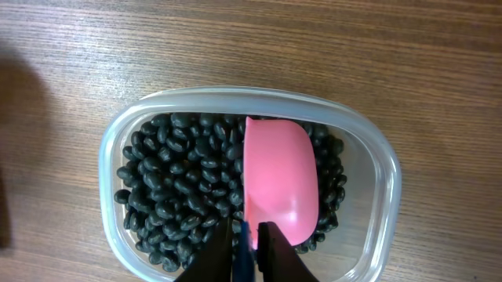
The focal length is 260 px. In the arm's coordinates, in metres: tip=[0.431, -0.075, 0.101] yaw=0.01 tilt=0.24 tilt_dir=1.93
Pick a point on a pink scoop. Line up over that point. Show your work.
Pink scoop: at (281, 194)
Where the gripper would land: (253, 198)
Error right in the picture ≈ 0.013 m
Error up in the picture ≈ 0.002 m
Picture right, in the arm's axes = (cos(yaw), sin(yaw)) = (cos(0.01), sin(0.01)) = (1.000, 0.010)
Picture up, in the arm's axes = (-sin(yaw), cos(yaw)) = (-0.010, 1.000)
Move = error right × picture right + error up × picture up = 0.013 × (1.000, 0.010) + 0.002 × (-0.010, 1.000) = (0.013, 0.002) m
New position = tip + move = (0.431, -0.075) + (0.013, 0.002) = (0.444, -0.073) m
Length of the move = √(0.013² + 0.002²) = 0.013 m
Already lined up (within 0.02 m)? 0.013 < 0.02, so yes
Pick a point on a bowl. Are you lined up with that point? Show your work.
Bowl: at (347, 258)
Where the gripper would land: (253, 198)
Error right in the picture ≈ 0.074 m
Error up in the picture ≈ -0.086 m
Picture right, in the arm's axes = (cos(yaw), sin(yaw)) = (cos(0.01), sin(0.01)) = (1.000, 0.010)
Picture up, in the arm's axes = (-sin(yaw), cos(yaw)) = (-0.010, 1.000)
Move = error right × picture right + error up × picture up = 0.074 × (1.000, 0.010) + (-0.086) × (-0.010, 1.000) = (0.075, -0.085) m
New position = tip + move = (0.431, -0.075) + (0.075, -0.085) = (0.506, -0.160) m
Length of the move = √(0.075² + (-0.085)²) = 0.113 m
Lined up (within 0.02 m)? 0.113 ≥ 0.02, so no
